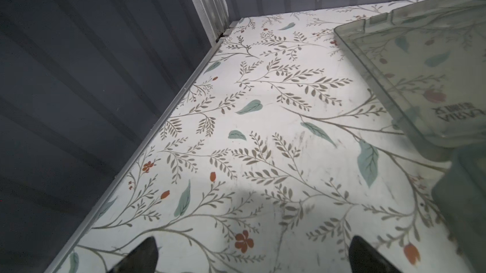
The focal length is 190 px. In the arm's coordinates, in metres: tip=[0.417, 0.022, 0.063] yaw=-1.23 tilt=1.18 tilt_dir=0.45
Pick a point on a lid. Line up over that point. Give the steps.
Lid: at (423, 70)
Spot straight below the gripper: (270, 264)
Gap right in the picture ≈ 0.163 m
Gap up in the picture ≈ 0.146 m
Picture right, in the arm's axes = (cos(yaw), sin(yaw)) = (cos(-1.23), sin(-1.23)) = (0.334, -0.942)
Picture up, in the arm's axes = (-sin(yaw), cos(yaw)) = (0.942, 0.334)
Move = gap right * picture right + gap up * picture up = 0.163 * (0.334, -0.942) + 0.146 * (0.942, 0.334) = (0.192, -0.105) m
New position = tip + move = (0.417, 0.022) + (0.192, -0.105) = (0.609, -0.083) m
Length of the move = sqrt(0.192^2 + (-0.105)^2) = 0.219 m
Lined up already (within 0.02 m)? 0.219 >= 0.02, so no
